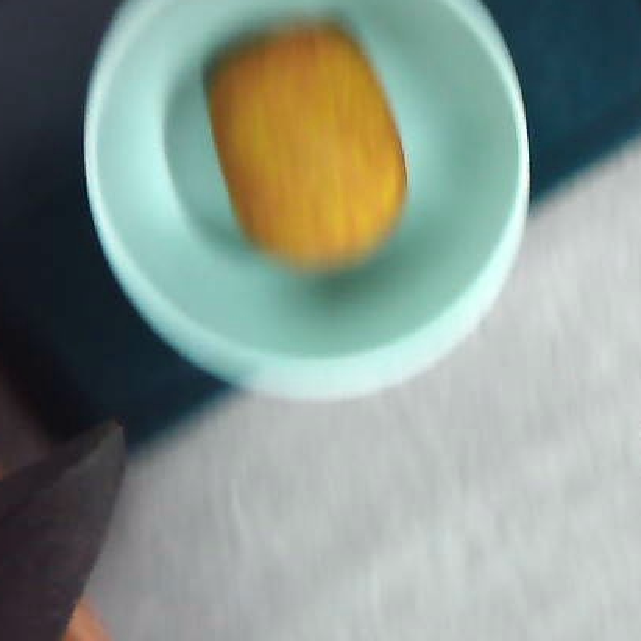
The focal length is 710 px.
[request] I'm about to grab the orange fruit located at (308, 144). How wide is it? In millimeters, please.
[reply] The breadth of the orange fruit located at (308, 144) is about 55mm.
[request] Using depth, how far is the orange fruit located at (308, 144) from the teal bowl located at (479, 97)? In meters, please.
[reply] The vector from the orange fruit located at (308, 144) to the teal bowl located at (479, 97) has a length of 0.055m.
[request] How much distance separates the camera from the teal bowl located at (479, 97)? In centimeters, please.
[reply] From the lens, the teal bowl located at (479, 97) is about 21.7cm away.
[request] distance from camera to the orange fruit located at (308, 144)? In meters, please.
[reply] Relative to the camera, the orange fruit located at (308, 144) sits at a depth of 0.207m.
